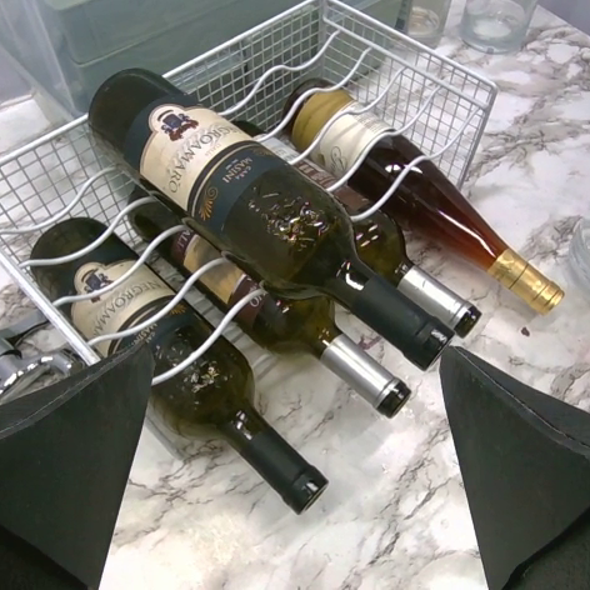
Operator: To slide the green wine bottle seen at (286, 233) toward the gold cap seen at (509, 270), which way should I push it, left or right, from the camera's view?
Robot: right
Operator: If a second camera were placed far out along the first camera's view direction, facing back at it, which object would it see as closer, the green wine bottle seen at (286, 233) or the gold cap seen at (509, 270)?
Robot: the gold cap
Operator: Suppose you trimmed away the left half of the picture. Would most of the gold cap seen at (509, 270) remain?
Robot: yes
